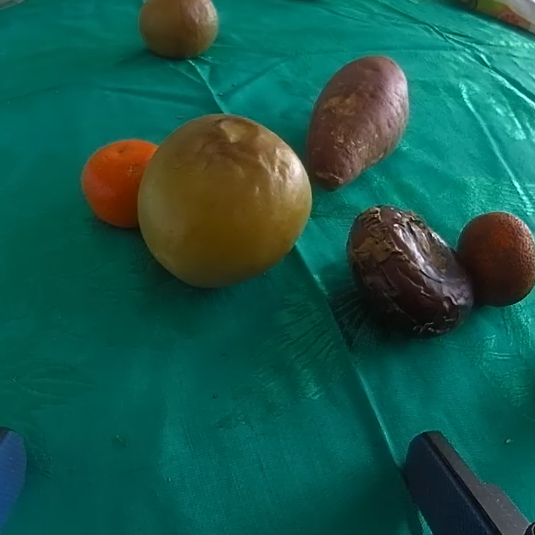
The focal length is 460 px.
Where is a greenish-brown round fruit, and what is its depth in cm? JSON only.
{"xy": [225, 188], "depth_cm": 11.8}
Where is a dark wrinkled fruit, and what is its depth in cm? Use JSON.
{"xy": [415, 286], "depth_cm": 11.8}
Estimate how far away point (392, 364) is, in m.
0.13
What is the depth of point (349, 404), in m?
0.12
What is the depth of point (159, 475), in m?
0.11
